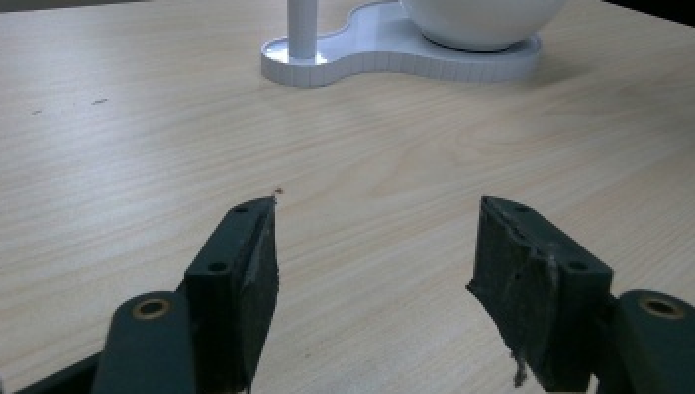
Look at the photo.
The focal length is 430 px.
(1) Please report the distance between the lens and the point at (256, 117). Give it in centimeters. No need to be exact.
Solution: 26 cm
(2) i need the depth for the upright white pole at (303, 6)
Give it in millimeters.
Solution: 280 mm
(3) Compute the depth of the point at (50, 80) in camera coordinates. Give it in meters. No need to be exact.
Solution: 0.27 m
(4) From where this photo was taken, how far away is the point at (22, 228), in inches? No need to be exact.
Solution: 7 in
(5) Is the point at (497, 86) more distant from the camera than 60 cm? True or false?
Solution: False
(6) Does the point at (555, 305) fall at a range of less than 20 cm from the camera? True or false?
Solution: True
